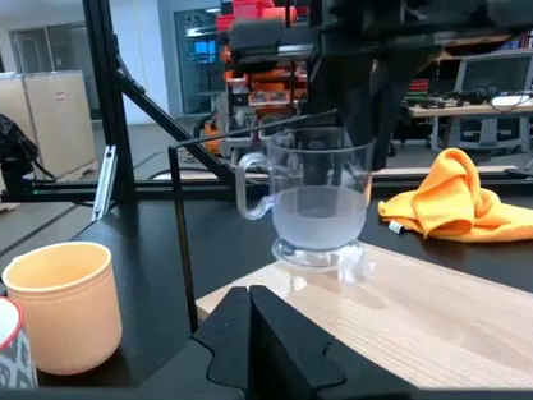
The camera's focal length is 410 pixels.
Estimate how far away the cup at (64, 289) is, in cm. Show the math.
Actual size ≈ 11.4 cm
Endpoints: (49, 246), (93, 367)
Apparent size = √((93 − 49)² + (367 − 246)²) = 129 px
Depth = focal length × actual size / apparent size = 410 × 11.4 / 129 = 36.2 cm
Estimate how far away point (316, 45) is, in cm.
26.5
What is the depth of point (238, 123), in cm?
229.5
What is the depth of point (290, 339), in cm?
7.3
